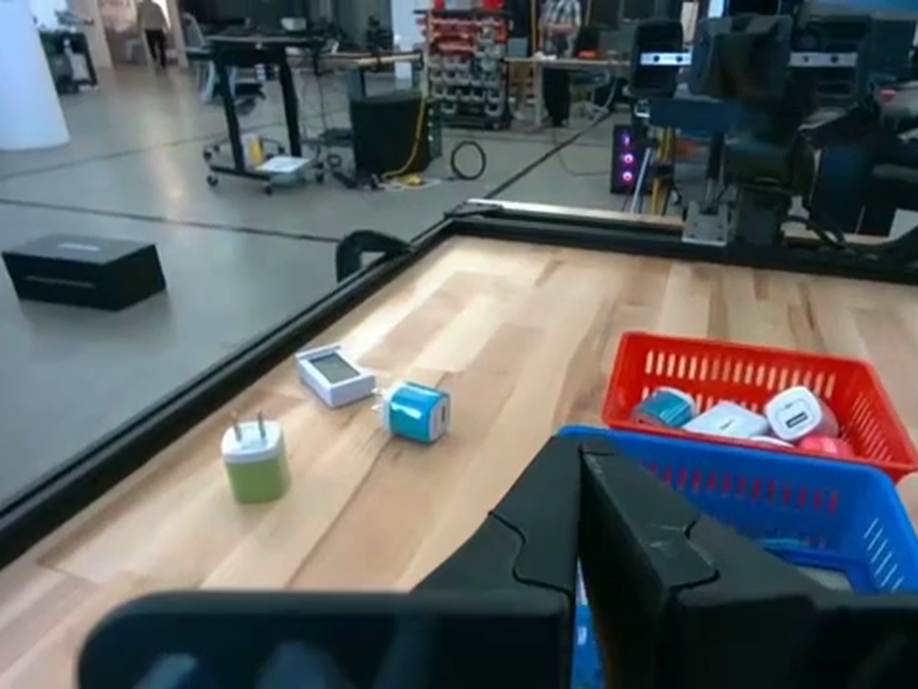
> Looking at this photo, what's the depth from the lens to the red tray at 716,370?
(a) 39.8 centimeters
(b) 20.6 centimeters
(a)
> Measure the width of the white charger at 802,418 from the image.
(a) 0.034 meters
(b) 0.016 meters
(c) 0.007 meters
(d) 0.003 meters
(a)
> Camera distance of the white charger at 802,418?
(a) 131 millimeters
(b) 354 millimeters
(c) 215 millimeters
(b)
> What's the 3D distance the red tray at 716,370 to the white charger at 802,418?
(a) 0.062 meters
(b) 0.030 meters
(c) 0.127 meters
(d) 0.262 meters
(a)
